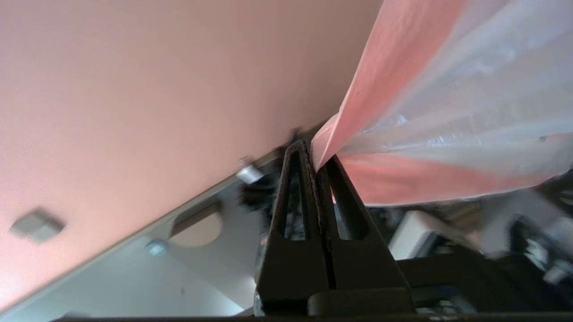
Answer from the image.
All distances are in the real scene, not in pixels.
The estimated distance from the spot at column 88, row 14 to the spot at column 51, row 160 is 36.8 cm.
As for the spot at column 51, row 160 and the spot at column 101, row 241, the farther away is the spot at column 101, row 241.
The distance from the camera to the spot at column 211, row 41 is 61.3 cm.
